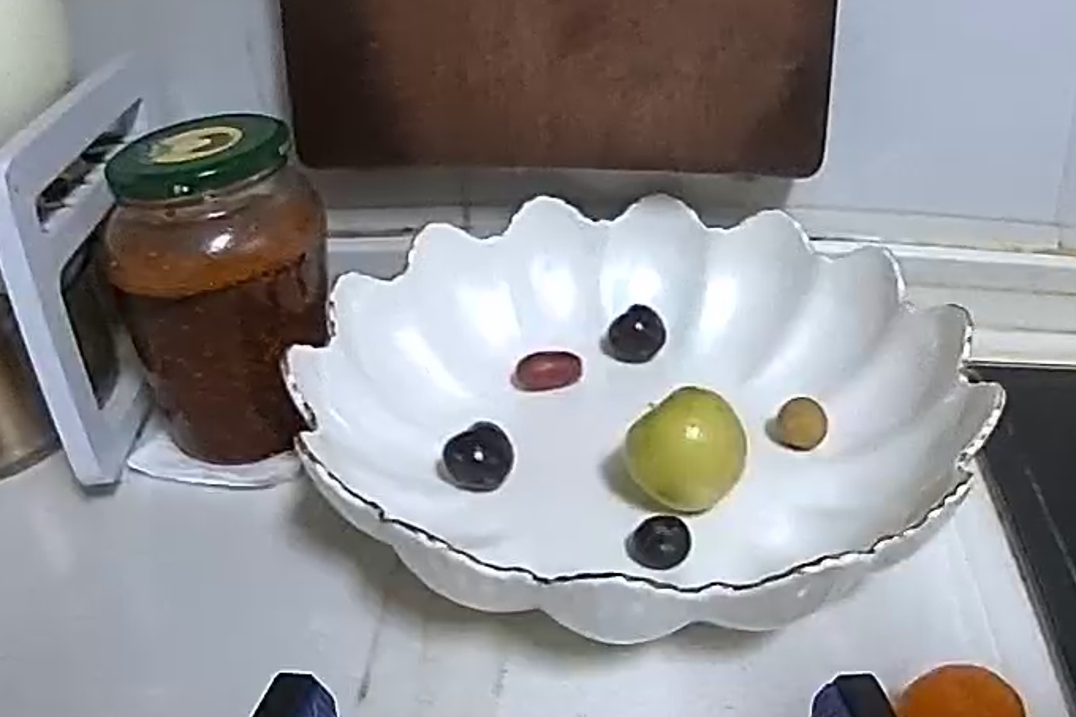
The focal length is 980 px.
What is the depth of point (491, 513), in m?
0.398
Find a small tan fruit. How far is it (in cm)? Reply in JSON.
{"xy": [803, 423], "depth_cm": 41.9}
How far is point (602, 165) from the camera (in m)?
0.471
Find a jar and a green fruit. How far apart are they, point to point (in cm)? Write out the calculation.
Jar: pixel (215, 295), depth ~ 38.0 cm
Green fruit: pixel (685, 448), depth ~ 37.0 cm
Offset in the image plane ~ 20.0 cm
Depth offset = 38.0 - 37.0 = 1.0 cm
Total distance = sqrt(offset in the image plane**2 + depth offset**2) = sqrt(20.0**2 + 1.0**2) = 20.0 cm
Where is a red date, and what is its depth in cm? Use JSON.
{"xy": [545, 372], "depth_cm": 46.2}
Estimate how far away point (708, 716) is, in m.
0.324
